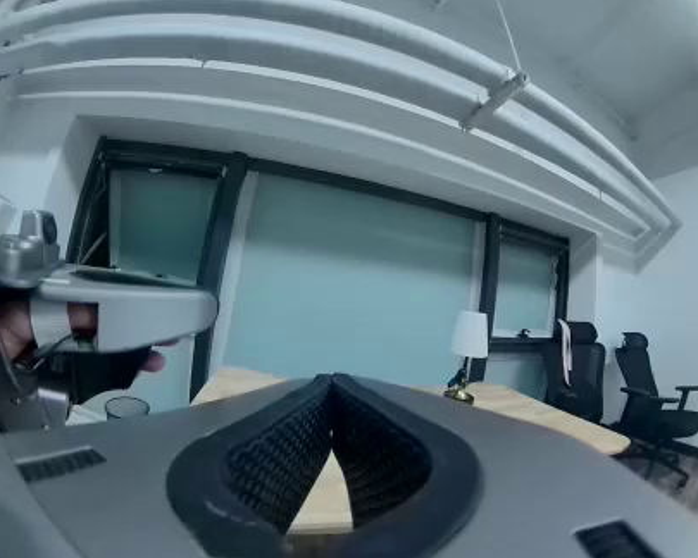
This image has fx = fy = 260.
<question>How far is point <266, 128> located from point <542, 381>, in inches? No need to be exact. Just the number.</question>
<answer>109</answer>
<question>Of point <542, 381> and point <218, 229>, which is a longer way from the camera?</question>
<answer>point <542, 381></answer>
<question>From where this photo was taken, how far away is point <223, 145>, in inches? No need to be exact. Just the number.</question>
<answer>45</answer>
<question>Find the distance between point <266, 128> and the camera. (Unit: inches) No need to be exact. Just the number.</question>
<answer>40</answer>
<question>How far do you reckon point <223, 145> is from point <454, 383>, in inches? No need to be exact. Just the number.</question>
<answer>62</answer>
